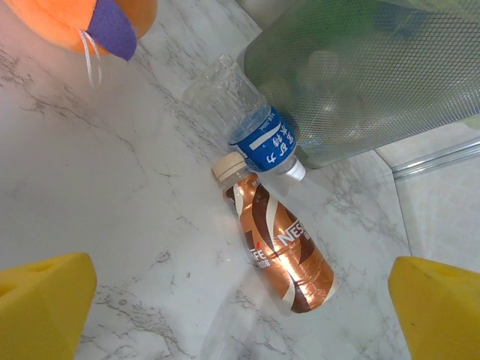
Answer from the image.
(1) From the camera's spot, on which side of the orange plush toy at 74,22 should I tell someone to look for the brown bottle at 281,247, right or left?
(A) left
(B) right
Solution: B
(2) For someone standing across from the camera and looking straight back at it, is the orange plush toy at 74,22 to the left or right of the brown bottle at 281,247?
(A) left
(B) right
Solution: B
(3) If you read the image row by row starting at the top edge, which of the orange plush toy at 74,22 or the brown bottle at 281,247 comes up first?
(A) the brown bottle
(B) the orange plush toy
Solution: B
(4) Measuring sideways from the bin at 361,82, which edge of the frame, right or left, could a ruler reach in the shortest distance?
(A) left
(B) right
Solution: B
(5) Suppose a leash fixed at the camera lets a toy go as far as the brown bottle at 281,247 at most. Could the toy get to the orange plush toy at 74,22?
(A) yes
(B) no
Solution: A
